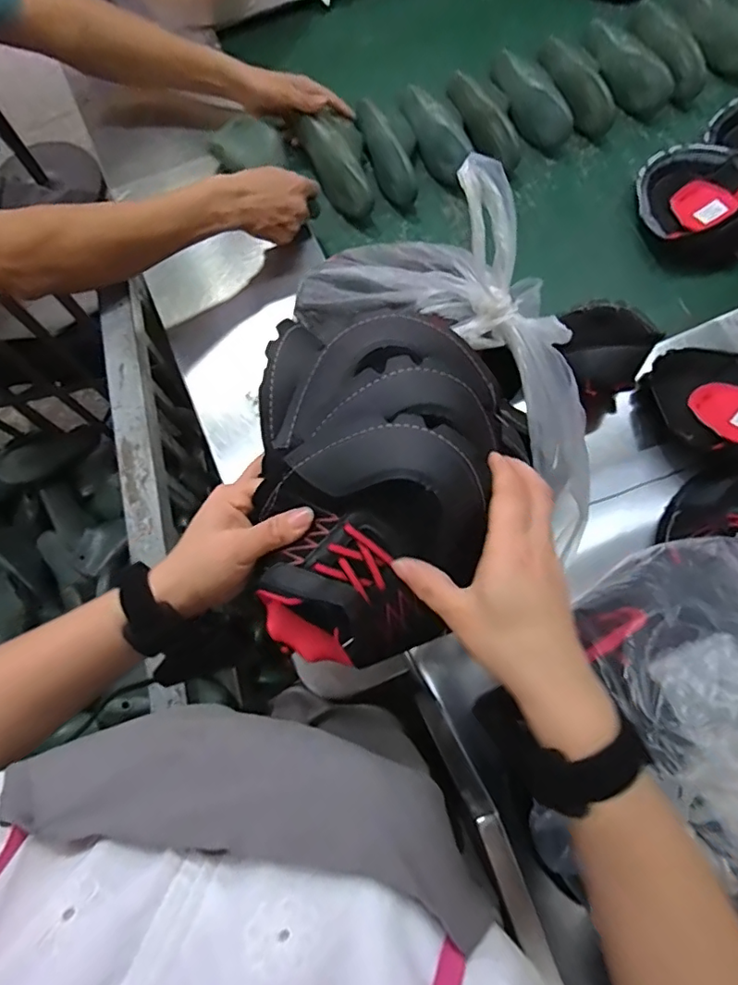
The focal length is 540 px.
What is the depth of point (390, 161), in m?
0.789
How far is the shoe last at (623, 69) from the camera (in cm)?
85.3
